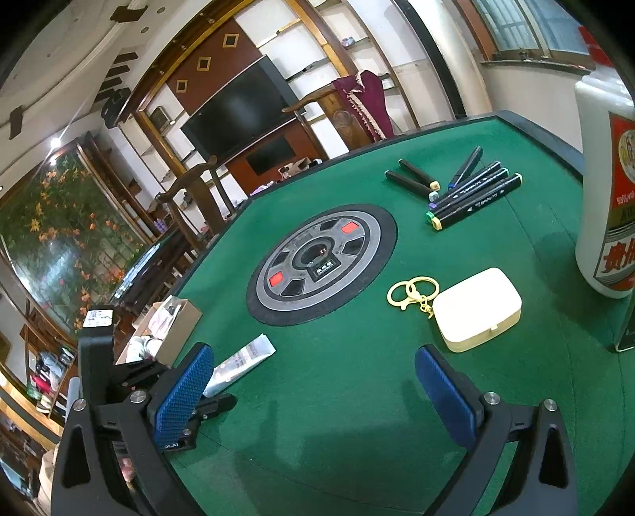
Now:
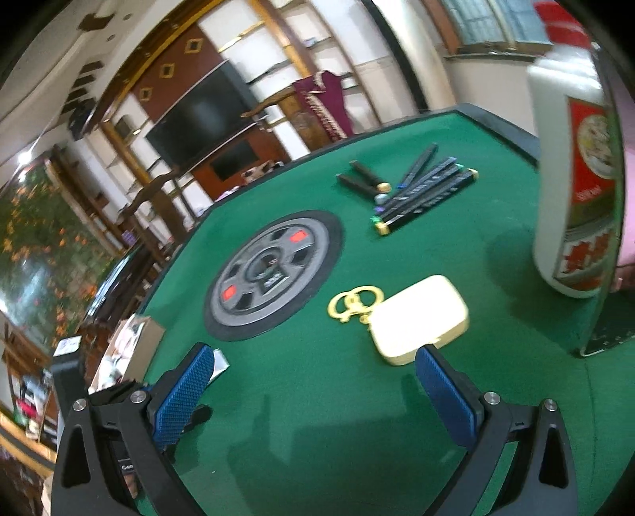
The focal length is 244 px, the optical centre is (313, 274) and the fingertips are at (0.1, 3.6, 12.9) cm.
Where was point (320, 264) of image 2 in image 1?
[374, 254]
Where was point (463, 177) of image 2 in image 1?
[509, 180]
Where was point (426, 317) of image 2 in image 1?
[484, 306]
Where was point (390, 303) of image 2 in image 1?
[450, 292]
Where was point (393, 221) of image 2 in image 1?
[446, 218]
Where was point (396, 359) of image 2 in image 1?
[458, 345]
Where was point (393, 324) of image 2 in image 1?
[453, 312]
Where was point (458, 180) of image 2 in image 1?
[505, 183]
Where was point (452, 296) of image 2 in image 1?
[509, 287]
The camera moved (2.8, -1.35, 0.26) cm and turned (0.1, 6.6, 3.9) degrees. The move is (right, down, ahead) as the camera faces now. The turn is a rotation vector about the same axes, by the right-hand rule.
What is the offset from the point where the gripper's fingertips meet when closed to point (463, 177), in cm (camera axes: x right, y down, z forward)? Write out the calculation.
Match in image 1: (509, 180)
Lens distortion: too large to triangulate
Estimated depth ≈ 23.0 cm
Right of the camera ≈ 17.6 cm
Down from the camera ≈ -11.3 cm
From the fingertips = (right, down, depth) − fingertips = (17.6, -11.3, 23.0) − (0.1, 3.6, 12.9) = (17.5, -14.9, 10.1) cm
Between the fingers? no
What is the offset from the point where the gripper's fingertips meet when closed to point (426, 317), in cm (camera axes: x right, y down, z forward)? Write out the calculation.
Match in image 1: (484, 306)
Lens distortion: large, but it has little effect on this depth
Corrected for the turn = (484, 306) rotated by (-0.1, -6.6, -3.9) degrees = (447, 294)
Disparity in y = 294 − 317 = -23 px
Pixels from centre = 294 − 274 = 20 px
Depth = (focal length × move down − pixels from centre × move ahead) / disparity = (244 × (-1.35) − 20 × 0.26) / (-23) = (-329.4 − 5.2) / (-23) = -334.6 / (-23) = 14.5 cm
Right of the camera ≈ 7.4 cm
Down from the camera ≈ 2.8 cm
From the fingertips = (right, down, depth) − fingertips = (7.4, 2.8, 14.5) − (0.1, 3.6, 12.9) = (7.3, -0.8, 1.6) cm
Between the fingers? no
